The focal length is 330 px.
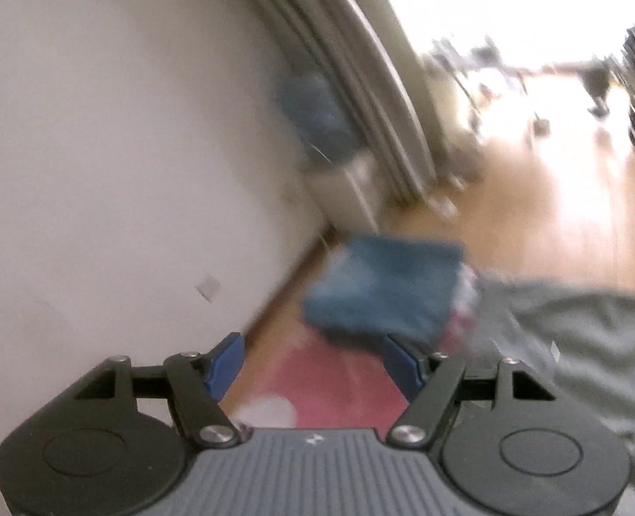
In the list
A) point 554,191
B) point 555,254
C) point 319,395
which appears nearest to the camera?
point 319,395

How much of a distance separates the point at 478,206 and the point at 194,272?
3.936 feet

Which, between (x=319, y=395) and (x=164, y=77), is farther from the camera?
(x=164, y=77)

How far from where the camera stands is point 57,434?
0.046m

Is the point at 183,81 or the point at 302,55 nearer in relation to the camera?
the point at 183,81

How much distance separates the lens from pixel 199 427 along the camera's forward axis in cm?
6.0

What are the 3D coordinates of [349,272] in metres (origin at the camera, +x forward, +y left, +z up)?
(0.562, -0.054, -0.024)

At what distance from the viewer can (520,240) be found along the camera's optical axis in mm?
1069

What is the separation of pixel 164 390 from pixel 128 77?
1264 mm

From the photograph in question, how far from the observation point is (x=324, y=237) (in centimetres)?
161.2

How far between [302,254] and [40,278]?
1.130 m

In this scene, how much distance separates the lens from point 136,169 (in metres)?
0.996

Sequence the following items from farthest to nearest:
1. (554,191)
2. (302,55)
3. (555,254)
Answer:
1. (302,55)
2. (554,191)
3. (555,254)

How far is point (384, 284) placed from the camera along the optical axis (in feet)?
1.638

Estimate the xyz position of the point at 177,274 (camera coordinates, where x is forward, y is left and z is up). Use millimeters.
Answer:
(1134, 512, -58)

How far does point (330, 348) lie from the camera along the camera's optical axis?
51.3 centimetres

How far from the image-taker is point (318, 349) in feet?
1.722

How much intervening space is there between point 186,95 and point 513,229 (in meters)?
1.372

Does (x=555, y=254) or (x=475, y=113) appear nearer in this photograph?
(x=555, y=254)

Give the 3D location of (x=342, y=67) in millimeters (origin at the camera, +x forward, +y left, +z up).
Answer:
(1233, -110, 814)

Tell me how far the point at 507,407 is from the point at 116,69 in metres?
1.332

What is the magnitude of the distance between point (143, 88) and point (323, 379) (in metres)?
1.150

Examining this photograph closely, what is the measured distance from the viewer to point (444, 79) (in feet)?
4.868
